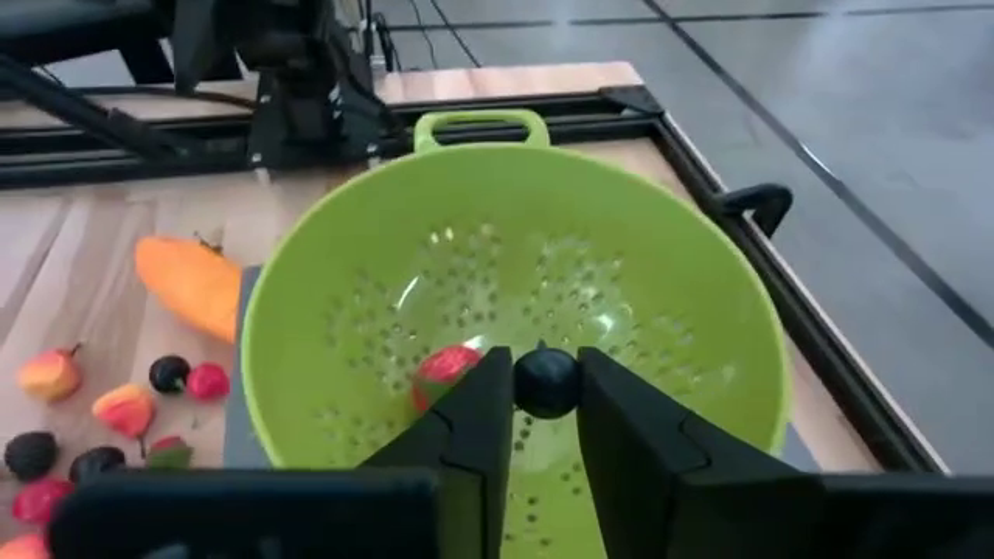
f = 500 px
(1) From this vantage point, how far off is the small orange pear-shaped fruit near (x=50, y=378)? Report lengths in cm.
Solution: About 31.9 cm
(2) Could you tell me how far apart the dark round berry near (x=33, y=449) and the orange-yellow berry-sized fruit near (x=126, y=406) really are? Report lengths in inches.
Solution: About 2.0 in
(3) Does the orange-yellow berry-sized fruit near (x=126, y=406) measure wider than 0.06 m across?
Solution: No
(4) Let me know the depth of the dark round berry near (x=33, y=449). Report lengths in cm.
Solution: About 29.3 cm
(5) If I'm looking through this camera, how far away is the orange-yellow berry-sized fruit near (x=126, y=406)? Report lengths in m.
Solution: About 0.311 m
